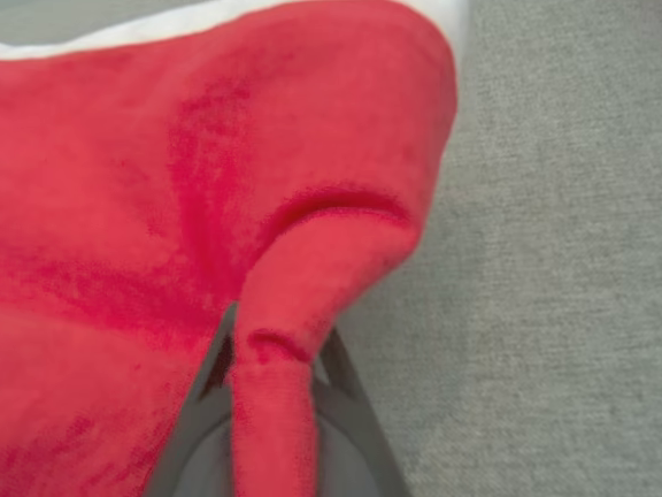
[request] Is the spot at column 601, row 260 nearer the camera than the spot at column 115, row 6 is?
A: No
B: Yes
[reply] B
[request] How far does the camera sit from the spot at column 628, row 464?
A: 18.0 centimetres
B: 11.4 centimetres
[reply] B
[request] distance from camera to the spot at column 615, row 178?
A: 15.5 centimetres
B: 58.2 centimetres
C: 30.0 centimetres
[reply] A
[request] What's the range from the camera to the spot at column 600, row 155?
A: 29.0 centimetres
B: 16.1 centimetres
[reply] B
[request] the camera and the spot at column 477, row 397 less than 9 centimetres apart?
A: No
B: Yes
[reply] A
[request] Say the depth of the spot at column 649, row 13.
A: 43.0 centimetres
B: 19.8 centimetres
C: 9.2 centimetres
[reply] B
[request] How far would I have to move to get from the spot at column 649, row 13 to the spot at column 115, row 6 in a straight line?
A: 22.7 centimetres
B: 15.0 centimetres
C: 9.8 centimetres
[reply] A
